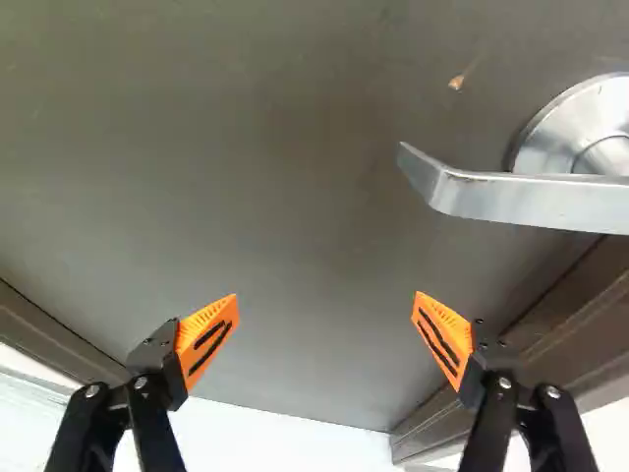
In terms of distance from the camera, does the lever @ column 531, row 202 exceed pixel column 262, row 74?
no
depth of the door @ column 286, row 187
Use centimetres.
Around 20.1 centimetres.
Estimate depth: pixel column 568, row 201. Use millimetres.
Maybe 104 millimetres.
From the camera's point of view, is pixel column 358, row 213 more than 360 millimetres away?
no
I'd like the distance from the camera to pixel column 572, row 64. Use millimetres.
Roughly 119 millimetres from the viewpoint.
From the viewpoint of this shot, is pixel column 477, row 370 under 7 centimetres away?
no
